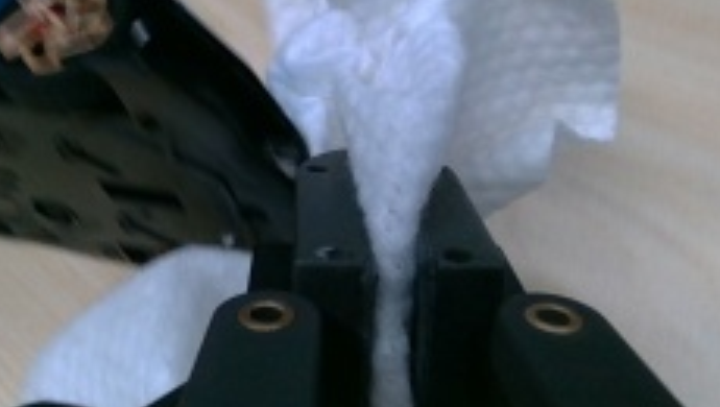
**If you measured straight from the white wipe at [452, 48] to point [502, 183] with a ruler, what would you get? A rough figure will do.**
3 centimeters

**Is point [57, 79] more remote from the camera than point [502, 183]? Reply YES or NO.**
NO

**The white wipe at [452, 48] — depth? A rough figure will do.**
9 centimeters

